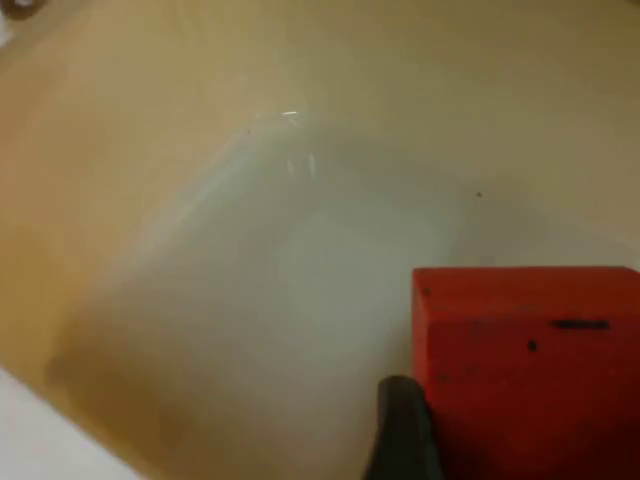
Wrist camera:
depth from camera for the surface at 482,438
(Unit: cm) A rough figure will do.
11 cm
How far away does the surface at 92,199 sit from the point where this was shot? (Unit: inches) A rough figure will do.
12 in
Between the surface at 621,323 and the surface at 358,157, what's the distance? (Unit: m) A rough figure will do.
0.26 m
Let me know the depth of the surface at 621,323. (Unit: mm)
102 mm
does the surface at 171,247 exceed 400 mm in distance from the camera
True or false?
False
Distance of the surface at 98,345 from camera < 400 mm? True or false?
True
